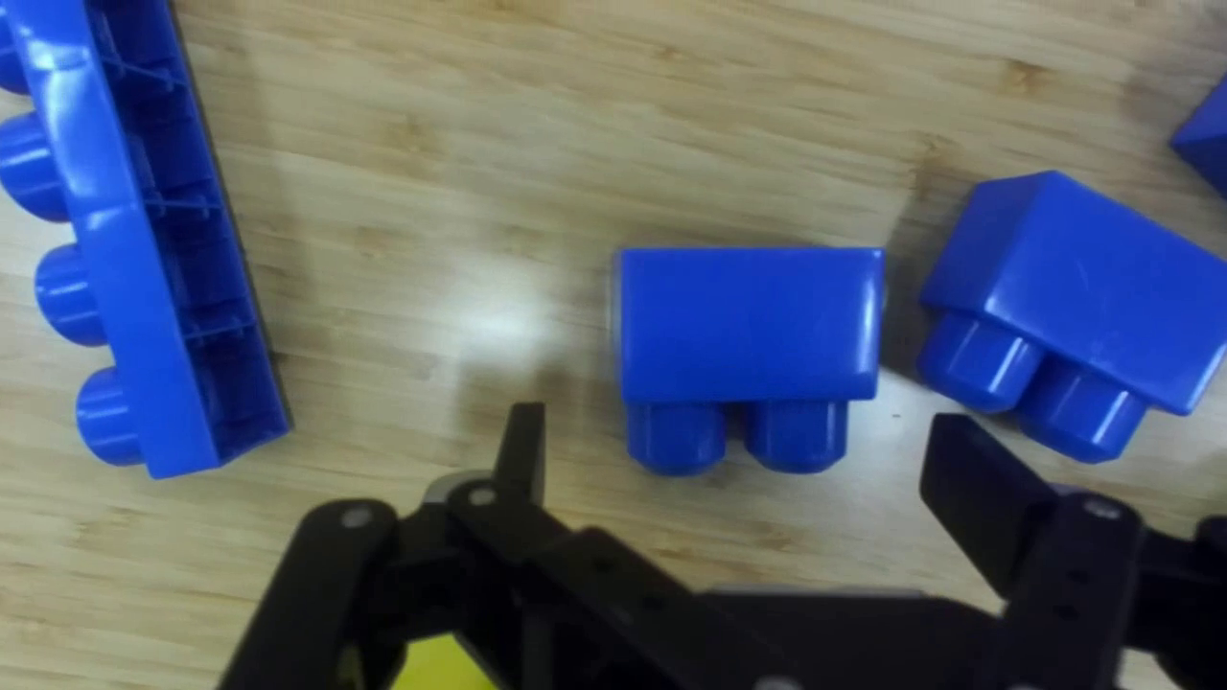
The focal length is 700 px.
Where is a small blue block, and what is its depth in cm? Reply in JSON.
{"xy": [750, 330], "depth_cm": 16.2}
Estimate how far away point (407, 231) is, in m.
0.19
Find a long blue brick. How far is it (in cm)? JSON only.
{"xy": [134, 240], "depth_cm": 16.2}
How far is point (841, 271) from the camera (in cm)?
16.1
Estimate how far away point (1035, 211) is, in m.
0.17
